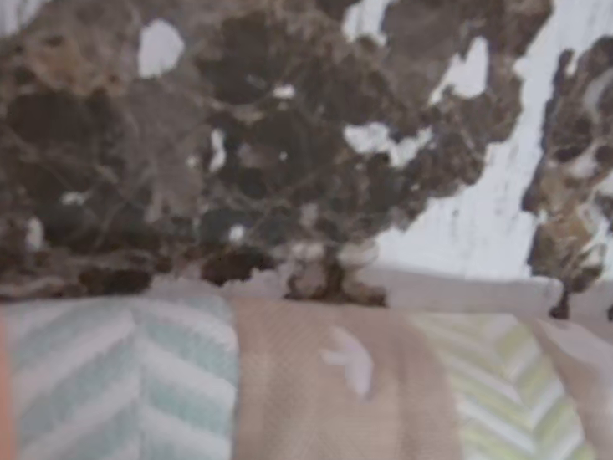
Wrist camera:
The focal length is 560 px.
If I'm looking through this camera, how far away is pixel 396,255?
10.1 cm
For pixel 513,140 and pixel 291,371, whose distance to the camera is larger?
Pixel 513,140
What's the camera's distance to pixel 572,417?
10.6 cm
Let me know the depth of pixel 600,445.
10.7 cm
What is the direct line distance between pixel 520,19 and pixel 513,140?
1.8 cm
